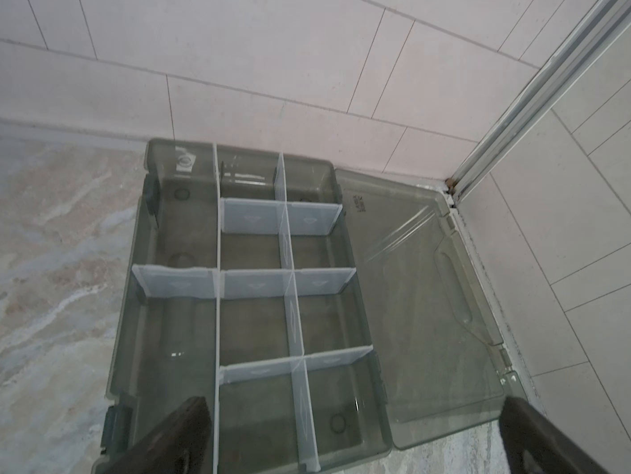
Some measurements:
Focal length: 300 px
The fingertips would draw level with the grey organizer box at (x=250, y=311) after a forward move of 0.177 metres.
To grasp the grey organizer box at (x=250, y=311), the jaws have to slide left.
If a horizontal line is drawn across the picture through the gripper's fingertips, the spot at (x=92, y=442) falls below it.
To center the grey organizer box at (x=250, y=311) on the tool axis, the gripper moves 0.100 metres left and 0.105 metres down.
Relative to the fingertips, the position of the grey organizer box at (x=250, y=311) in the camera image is higher.
